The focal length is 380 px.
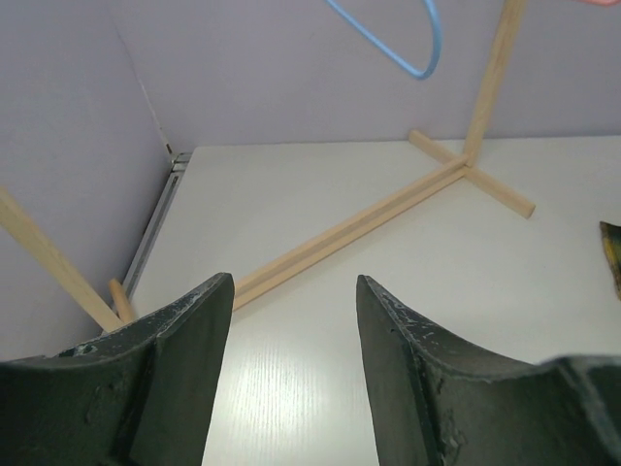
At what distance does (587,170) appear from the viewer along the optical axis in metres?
0.657

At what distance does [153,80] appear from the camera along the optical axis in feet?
2.251

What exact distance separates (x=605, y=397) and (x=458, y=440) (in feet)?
0.098

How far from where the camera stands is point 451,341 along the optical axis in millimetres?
82

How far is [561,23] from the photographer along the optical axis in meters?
0.590

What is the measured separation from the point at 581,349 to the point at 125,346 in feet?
1.757

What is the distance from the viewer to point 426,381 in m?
0.071

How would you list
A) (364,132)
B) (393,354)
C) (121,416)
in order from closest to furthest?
(121,416) → (393,354) → (364,132)

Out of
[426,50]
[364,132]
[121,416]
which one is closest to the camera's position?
[121,416]

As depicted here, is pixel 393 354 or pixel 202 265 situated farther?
pixel 202 265

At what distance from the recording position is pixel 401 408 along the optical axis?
3.35 inches

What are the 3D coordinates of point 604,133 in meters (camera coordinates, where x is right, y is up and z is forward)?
(0.574, 0.199, 0.732)

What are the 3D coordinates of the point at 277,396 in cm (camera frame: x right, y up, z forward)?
(-3.8, -18.8, 44.2)

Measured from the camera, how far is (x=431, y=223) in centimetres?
59.9

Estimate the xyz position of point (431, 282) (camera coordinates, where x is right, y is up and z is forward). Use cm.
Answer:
(16.9, -6.6, 52.8)

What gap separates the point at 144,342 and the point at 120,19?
0.702m

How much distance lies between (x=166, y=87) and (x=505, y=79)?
0.609 m

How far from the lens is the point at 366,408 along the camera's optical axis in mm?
426

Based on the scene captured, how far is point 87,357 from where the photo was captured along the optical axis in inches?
2.72

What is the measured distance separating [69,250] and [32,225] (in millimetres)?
218

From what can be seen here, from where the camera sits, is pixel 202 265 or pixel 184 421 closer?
pixel 184 421

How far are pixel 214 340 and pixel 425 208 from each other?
0.551m

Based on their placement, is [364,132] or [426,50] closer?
[426,50]
